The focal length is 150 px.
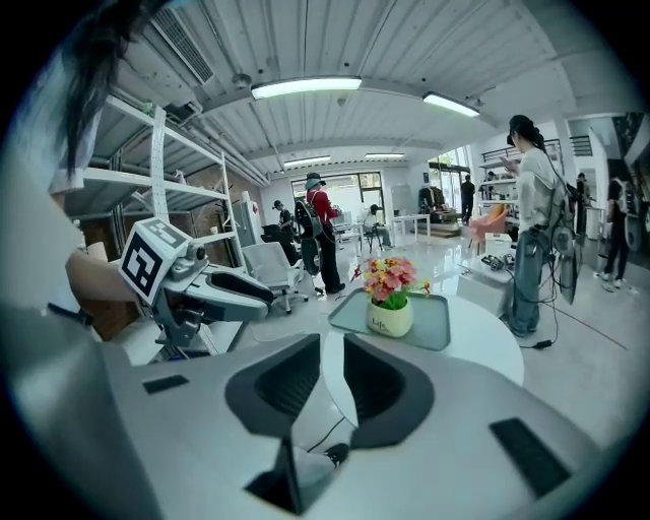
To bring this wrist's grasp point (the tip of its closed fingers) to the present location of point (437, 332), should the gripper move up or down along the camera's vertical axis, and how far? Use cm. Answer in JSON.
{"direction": "down", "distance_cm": 13.9}

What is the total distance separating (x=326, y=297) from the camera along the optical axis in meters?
1.982

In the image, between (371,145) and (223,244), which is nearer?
(223,244)

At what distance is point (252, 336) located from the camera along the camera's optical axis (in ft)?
4.483

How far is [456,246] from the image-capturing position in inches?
117.60

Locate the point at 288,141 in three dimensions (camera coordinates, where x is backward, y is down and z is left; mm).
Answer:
(-2931, -2628, 911)

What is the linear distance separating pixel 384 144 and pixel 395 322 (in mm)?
4423

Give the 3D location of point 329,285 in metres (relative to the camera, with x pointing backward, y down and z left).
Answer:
(-2.005, 0.371, -0.004)

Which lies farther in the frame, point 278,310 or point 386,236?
point 386,236

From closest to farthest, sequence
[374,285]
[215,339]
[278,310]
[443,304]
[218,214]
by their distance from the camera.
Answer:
[374,285] < [443,304] < [215,339] < [278,310] < [218,214]

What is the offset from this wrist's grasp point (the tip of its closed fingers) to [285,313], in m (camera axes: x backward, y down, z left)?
(-1.619, 0.605, 0.507)

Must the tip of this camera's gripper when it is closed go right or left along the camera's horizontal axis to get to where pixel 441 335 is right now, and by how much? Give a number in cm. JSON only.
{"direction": "right", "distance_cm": 28.7}

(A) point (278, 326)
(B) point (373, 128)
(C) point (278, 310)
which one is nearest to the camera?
(A) point (278, 326)

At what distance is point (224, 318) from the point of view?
0.149 meters

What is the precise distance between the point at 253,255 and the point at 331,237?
2.896 feet

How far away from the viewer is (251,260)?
5.059 ft

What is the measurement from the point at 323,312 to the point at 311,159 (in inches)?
137.88

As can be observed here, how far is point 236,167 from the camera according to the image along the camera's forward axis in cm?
276.2

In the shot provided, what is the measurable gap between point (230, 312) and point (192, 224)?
215.0 cm

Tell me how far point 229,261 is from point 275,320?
4.960 feet

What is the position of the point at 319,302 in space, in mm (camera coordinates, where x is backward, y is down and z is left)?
(-1888, 559, 124)

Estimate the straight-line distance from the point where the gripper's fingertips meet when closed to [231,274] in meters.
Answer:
0.173

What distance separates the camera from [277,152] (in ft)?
9.836

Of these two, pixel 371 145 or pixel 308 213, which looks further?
pixel 371 145

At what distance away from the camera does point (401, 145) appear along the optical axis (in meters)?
3.330

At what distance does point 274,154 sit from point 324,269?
3.046 meters

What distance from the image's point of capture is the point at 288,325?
1507mm
